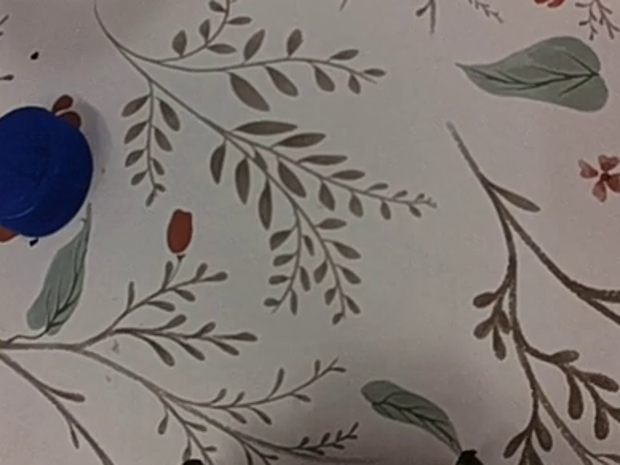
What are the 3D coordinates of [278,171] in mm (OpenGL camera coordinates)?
(-7, 13, -116)

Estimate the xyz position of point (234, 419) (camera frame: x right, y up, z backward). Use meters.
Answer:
(-0.016, -0.038, -0.107)

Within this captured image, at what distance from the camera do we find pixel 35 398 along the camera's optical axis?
0.373ft

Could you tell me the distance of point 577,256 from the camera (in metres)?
0.103

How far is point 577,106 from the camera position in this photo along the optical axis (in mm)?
109

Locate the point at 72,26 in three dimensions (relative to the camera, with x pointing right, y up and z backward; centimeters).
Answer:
(-6.7, 5.7, -13.4)

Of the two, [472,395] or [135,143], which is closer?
[472,395]

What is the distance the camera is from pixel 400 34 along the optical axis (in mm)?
118

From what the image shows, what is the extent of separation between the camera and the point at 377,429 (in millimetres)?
102

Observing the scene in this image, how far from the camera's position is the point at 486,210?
107mm

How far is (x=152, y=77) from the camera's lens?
0.413 feet

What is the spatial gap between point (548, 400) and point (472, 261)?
32 mm

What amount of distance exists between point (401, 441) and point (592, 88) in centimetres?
8.7

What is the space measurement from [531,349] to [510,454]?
0.022 m

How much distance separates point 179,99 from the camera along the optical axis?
123 millimetres

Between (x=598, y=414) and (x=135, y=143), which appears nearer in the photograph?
(x=598, y=414)

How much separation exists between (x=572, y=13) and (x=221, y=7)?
87 mm

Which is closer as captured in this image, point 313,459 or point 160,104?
point 313,459

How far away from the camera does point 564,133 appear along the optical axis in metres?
0.108

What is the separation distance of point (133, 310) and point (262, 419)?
0.120 ft
